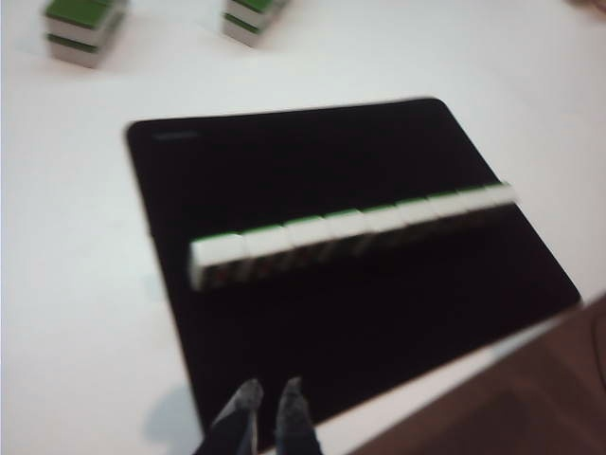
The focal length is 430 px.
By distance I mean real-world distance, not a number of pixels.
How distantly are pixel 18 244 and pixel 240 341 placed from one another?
166 mm

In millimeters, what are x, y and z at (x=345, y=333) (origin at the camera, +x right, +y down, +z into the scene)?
(26, 79, 326)

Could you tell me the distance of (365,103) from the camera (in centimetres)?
48.7

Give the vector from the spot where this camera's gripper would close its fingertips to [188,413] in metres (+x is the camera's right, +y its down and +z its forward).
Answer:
(-0.067, 0.078, 0.175)

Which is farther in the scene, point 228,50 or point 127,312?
point 228,50

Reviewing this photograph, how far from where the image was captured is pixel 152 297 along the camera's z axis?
30.3 cm

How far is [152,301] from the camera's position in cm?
30.1

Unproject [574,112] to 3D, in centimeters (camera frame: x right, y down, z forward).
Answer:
(37.4, -16.6, 61.4)

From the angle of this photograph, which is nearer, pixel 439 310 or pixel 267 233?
pixel 267 233

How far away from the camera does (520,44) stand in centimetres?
68.5

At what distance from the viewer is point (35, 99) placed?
0.364 meters

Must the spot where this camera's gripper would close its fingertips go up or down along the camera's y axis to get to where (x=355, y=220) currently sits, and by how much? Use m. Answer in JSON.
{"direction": "up", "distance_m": 0.044}

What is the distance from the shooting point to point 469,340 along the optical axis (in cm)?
35.4

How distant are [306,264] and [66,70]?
0.924ft

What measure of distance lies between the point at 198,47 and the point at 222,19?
0.211ft

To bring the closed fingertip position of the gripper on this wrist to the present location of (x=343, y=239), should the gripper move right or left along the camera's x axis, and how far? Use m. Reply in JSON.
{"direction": "right", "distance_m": 0.034}

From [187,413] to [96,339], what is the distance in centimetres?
7.6

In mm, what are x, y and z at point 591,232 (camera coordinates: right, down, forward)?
(311, 4, 480)

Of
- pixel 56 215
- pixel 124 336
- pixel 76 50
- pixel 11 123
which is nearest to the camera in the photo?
pixel 124 336

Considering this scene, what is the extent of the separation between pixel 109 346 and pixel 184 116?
220 millimetres

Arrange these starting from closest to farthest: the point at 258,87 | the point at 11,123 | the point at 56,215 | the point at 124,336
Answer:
the point at 124,336 < the point at 56,215 < the point at 11,123 < the point at 258,87

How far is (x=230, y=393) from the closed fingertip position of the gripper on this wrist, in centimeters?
20.3

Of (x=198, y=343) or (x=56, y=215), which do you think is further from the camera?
(x=56, y=215)

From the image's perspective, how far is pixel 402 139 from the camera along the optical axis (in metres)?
0.470

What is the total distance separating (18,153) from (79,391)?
0.193 metres

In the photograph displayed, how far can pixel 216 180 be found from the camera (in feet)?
1.212

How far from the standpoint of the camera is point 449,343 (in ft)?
1.138
